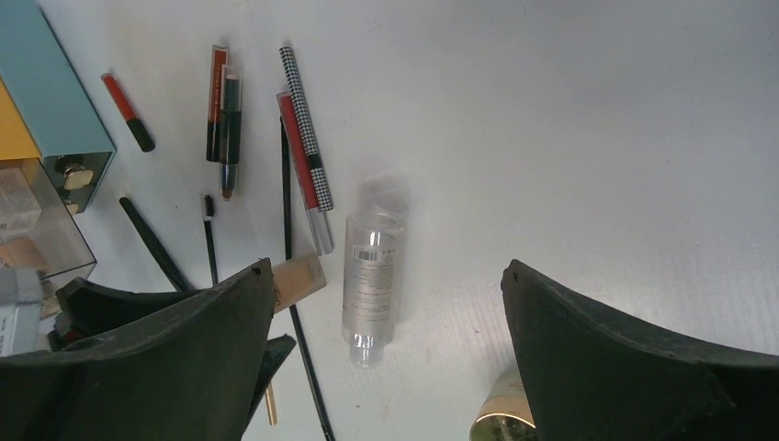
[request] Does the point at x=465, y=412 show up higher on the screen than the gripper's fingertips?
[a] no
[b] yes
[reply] [a] no
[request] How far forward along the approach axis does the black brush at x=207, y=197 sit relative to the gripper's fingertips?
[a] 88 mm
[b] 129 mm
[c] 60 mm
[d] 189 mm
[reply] [d] 189 mm
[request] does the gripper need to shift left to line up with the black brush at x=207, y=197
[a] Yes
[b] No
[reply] [a] Yes
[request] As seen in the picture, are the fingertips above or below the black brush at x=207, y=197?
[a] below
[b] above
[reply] [a] below
